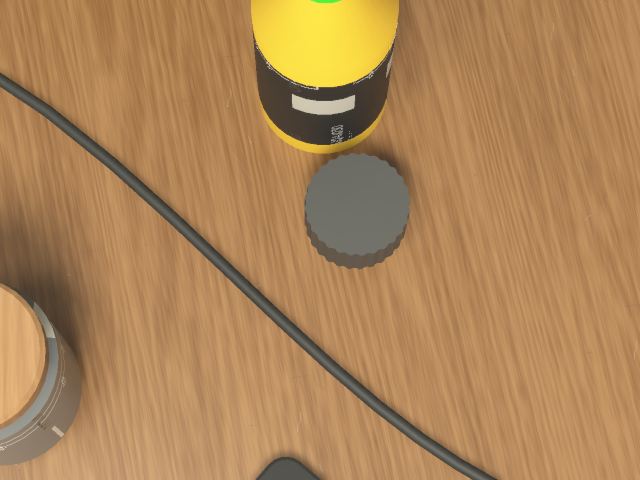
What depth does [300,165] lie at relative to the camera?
858 millimetres

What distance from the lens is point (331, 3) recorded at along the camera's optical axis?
71.4 centimetres

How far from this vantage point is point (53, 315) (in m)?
0.841

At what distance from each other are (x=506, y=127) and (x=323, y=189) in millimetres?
103

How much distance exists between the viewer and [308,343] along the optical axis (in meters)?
0.832

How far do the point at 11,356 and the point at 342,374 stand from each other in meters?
0.171

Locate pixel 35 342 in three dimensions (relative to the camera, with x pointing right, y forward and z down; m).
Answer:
(-0.118, 0.731, 0.043)

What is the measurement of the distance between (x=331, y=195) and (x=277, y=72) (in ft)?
0.274

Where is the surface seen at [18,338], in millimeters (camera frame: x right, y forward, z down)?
(-125, 731, 41)

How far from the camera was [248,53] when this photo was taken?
2.859 feet

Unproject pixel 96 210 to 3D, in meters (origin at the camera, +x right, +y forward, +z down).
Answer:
(-0.108, 0.853, -0.014)

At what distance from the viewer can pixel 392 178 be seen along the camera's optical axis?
2.711 feet

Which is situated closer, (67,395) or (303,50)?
(303,50)

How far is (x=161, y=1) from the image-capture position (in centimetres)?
87.7

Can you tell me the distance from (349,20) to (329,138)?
119 millimetres

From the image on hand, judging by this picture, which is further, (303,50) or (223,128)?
(223,128)

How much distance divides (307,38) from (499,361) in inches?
7.84

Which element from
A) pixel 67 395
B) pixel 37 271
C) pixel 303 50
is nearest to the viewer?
pixel 303 50

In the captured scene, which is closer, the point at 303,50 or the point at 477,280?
the point at 303,50

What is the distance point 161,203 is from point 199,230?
0.022 m

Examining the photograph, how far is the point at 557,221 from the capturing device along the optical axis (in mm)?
853

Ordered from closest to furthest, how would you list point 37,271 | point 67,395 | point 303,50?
1. point 303,50
2. point 67,395
3. point 37,271

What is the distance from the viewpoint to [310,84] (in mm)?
758
